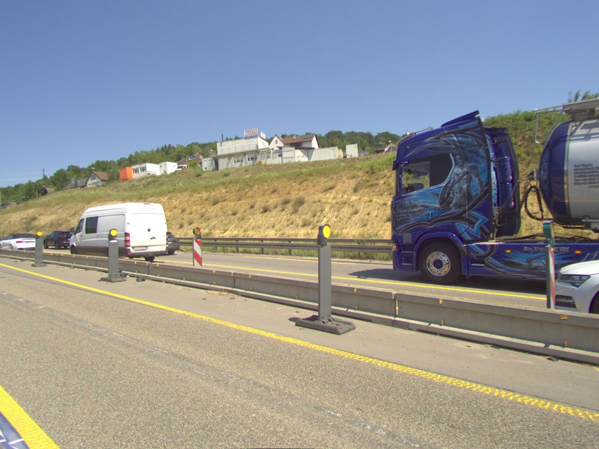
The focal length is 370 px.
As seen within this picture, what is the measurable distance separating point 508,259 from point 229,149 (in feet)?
232

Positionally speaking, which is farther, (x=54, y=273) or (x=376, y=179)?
(x=376, y=179)

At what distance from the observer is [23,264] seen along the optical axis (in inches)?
664

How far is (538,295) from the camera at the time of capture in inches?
310

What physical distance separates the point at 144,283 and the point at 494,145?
30.8 feet

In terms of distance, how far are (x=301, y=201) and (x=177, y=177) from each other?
1860 inches

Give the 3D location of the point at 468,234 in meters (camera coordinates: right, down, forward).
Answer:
(3.92, 0.22, 8.90)

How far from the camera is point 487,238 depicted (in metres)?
8.94

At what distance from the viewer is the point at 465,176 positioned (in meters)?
9.04

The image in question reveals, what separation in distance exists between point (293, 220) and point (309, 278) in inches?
598

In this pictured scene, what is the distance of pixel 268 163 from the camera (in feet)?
239

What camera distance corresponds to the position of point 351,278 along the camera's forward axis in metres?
10.6

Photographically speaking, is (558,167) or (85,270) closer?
(558,167)

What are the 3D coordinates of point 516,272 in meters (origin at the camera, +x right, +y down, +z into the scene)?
(4.66, 1.00, 8.29)

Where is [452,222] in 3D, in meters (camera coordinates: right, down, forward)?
(3.66, -0.04, 9.18)

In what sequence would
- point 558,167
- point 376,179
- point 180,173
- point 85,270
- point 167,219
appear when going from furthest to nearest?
point 180,173, point 376,179, point 167,219, point 85,270, point 558,167

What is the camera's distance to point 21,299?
7.82m

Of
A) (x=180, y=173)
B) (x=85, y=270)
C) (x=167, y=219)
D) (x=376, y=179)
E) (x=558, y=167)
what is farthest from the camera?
(x=180, y=173)

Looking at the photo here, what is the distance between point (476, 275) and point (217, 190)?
109 feet

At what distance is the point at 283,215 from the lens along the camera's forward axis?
27364 millimetres

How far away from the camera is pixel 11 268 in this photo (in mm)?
15105

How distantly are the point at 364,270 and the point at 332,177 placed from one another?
1765cm

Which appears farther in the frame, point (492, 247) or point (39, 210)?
point (39, 210)
